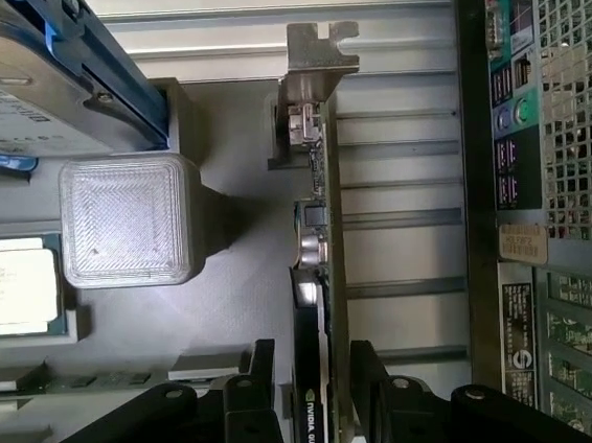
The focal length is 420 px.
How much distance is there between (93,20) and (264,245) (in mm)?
139

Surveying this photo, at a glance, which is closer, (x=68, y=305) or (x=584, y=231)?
(x=584, y=231)

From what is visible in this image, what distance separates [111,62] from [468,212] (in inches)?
7.00

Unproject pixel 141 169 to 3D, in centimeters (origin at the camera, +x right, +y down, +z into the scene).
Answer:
(-3.3, -1.1, 8.7)

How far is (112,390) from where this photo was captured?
208 mm

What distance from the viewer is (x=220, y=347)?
0.739 feet

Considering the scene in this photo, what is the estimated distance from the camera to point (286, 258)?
22.7 cm

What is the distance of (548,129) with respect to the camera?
0.17 m

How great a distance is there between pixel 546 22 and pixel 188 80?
174mm

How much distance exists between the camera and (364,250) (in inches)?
9.24

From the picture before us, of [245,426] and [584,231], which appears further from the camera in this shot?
[584,231]

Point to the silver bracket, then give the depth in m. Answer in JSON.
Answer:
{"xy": [317, 59], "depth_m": 0.110}

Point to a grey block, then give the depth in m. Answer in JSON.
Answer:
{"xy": [127, 223], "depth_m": 0.087}

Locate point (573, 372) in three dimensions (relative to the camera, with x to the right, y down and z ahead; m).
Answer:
(0.130, 0.071, 0.193)

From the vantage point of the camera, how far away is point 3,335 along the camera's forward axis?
20.8 centimetres

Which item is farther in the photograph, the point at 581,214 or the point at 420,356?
the point at 420,356

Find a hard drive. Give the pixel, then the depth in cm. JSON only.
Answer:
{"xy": [14, 85], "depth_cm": 11.9}

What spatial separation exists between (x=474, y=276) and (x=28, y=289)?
0.757ft

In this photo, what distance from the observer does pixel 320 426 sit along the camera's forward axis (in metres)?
0.15

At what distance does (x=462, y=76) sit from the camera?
21.5 centimetres

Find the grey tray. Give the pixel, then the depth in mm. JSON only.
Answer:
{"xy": [231, 294], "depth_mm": 225}
